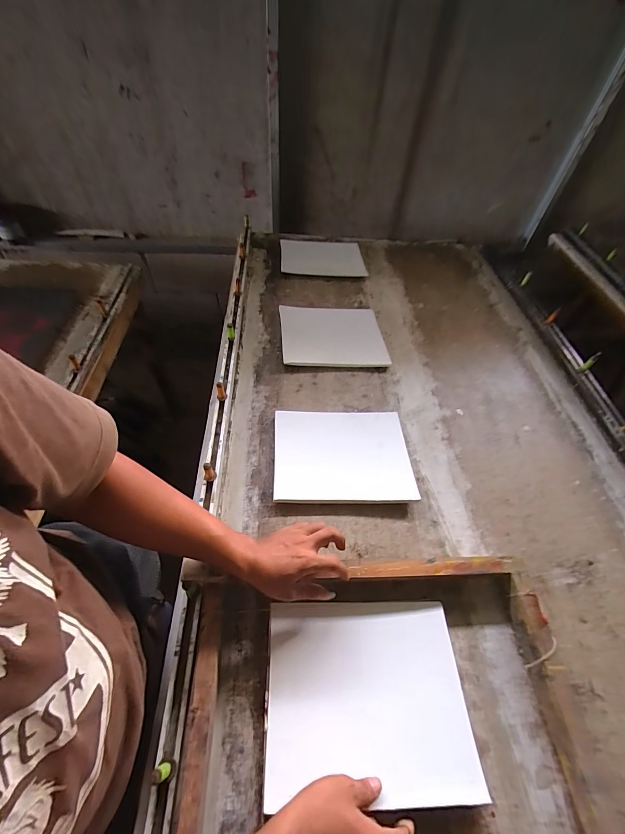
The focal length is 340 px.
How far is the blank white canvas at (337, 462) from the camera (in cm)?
70.4
